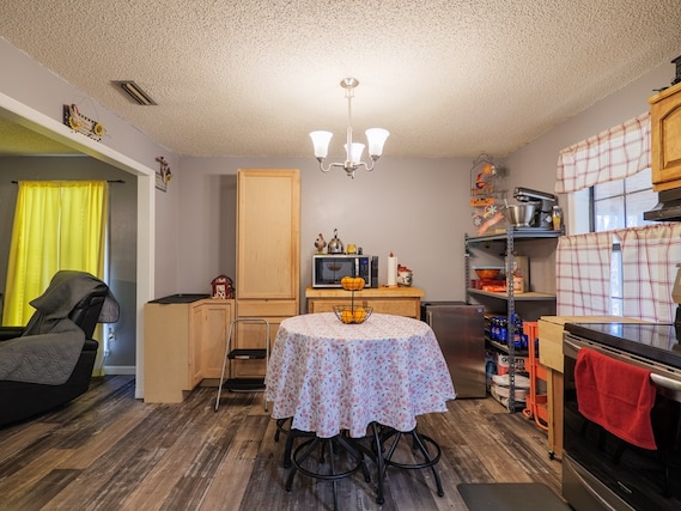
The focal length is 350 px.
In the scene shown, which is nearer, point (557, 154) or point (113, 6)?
point (113, 6)

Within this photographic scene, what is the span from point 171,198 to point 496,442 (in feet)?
12.0

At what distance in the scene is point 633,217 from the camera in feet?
7.91

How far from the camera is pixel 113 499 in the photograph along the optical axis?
70.6 inches

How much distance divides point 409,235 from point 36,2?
3.41 m

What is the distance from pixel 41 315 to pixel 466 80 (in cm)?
390

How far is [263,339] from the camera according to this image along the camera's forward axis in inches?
135

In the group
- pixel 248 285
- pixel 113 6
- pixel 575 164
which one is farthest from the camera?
pixel 248 285

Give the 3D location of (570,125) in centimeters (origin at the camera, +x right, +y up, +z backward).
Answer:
(182, 104, -290)

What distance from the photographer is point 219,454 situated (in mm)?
2259

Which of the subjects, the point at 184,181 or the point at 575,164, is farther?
the point at 184,181

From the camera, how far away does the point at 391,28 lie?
174cm

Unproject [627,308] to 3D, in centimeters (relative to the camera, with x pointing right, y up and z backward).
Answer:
(177, -33, -227)

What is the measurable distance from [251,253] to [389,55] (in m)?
2.16

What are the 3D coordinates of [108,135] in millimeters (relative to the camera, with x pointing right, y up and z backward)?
(-1804, 929, -2661)

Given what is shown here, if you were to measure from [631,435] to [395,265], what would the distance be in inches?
97.5

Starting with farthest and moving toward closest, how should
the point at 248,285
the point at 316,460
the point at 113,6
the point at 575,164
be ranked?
the point at 248,285, the point at 575,164, the point at 316,460, the point at 113,6

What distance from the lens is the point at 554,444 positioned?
2.30m

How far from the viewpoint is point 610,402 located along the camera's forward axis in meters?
1.46

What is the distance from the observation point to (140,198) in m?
3.24

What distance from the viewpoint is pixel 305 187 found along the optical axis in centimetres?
394

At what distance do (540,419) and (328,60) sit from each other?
2.93 meters
